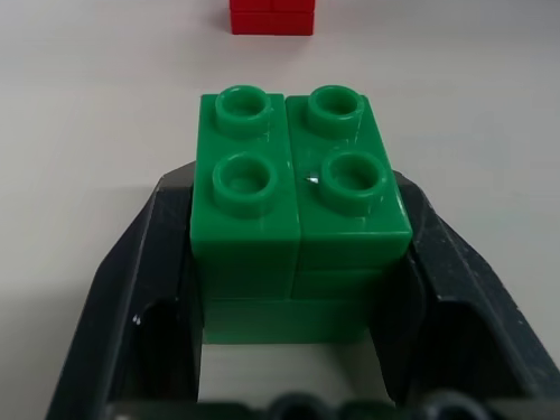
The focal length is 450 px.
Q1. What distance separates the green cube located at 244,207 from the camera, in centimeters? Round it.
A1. About 6cm.

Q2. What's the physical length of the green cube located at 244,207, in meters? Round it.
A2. Probably 0.04m.

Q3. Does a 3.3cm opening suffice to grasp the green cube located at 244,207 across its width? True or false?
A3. true

